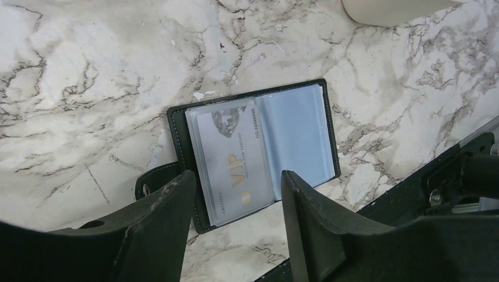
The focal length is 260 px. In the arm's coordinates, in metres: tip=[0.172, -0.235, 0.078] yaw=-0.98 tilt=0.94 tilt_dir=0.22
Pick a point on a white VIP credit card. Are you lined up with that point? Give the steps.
White VIP credit card: pixel (236, 184)
Where the gripper would land, going straight down: (210, 167)
Gap right in the picture ≈ 0.022 m
Gap up in the picture ≈ -0.016 m
Picture right, in the arm's axes = (cos(yaw), sin(yaw)) = (cos(-0.98), sin(-0.98)) = (0.557, -0.830)
Picture up, in the arm's axes = (-sin(yaw), cos(yaw)) = (0.830, 0.557)
Move = gap right · picture right + gap up · picture up = 0.022 · (0.557, -0.830) + (-0.016) · (0.830, 0.557) = (-0.001, -0.027) m
Target = tip + move = (0.172, -0.235) + (-0.001, -0.027) = (0.171, -0.262) m
Distance to move = √((-0.001)² + (-0.027)²) = 0.027 m
Lined up (within 0.02 m)? 0.027 ≥ 0.02, so no
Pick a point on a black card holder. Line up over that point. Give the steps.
Black card holder: pixel (149, 179)
Where the gripper would land, going straight down: (210, 167)
Gap right in the picture ≈ -0.045 m
Gap up in the picture ≈ -0.006 m
Picture right, in the arm's axes = (cos(yaw), sin(yaw)) = (cos(-0.98), sin(-0.98)) = (0.557, -0.830)
Picture up, in the arm's axes = (-sin(yaw), cos(yaw)) = (0.830, 0.557)
Move = gap right · picture right + gap up · picture up = -0.045 · (0.557, -0.830) + (-0.006) · (0.830, 0.557) = (-0.030, 0.034) m
Target = tip + move = (0.172, -0.235) + (-0.030, 0.034) = (0.142, -0.201) m
Distance to move = √((-0.030)² + 0.034²) = 0.045 m
Lined up before moving (within 0.02 m)? 0.045 ≥ 0.02, so no
